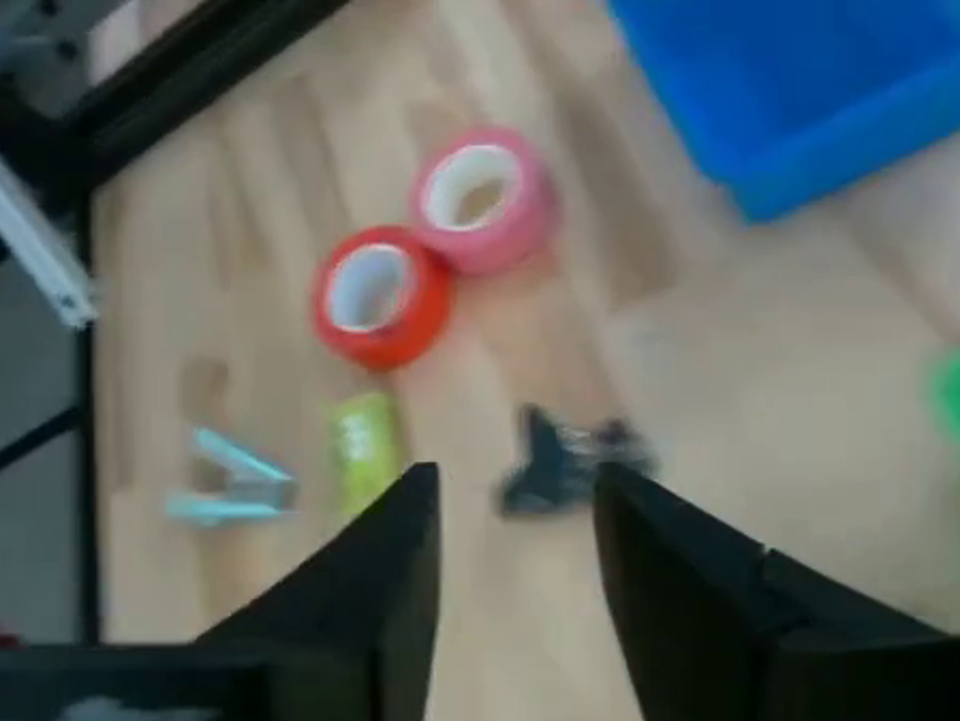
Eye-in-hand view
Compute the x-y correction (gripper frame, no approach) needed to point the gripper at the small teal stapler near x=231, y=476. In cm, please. left: 11.9 centimeters, then down: 9.7 centimeters
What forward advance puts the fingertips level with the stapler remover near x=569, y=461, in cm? 13.1 centimeters
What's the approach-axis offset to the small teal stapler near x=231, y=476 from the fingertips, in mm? 189 millimeters
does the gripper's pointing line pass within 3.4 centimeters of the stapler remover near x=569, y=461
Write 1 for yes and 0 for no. 0
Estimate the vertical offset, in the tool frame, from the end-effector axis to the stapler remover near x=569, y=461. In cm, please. down: 6.0 centimeters
